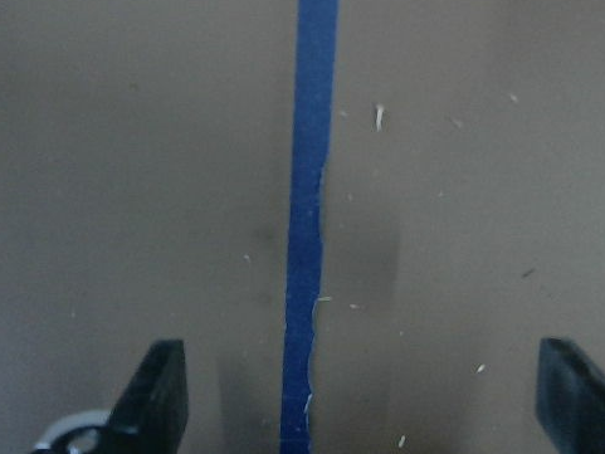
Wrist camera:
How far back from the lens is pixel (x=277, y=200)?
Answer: Roughly 16.4 cm from the viewpoint.
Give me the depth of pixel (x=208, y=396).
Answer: 18.6 cm.
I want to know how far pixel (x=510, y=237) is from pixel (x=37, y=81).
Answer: It's about 13.5 cm.
